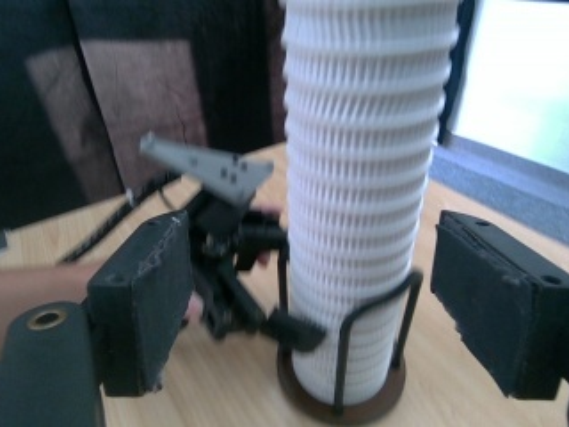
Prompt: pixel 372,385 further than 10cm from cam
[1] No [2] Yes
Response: 2

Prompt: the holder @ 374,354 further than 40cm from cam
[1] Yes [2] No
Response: 2

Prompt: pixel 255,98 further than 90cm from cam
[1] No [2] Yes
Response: 2

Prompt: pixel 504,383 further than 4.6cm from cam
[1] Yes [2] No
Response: 1

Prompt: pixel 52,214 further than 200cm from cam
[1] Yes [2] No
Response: 2

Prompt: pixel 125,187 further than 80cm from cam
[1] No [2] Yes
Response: 2

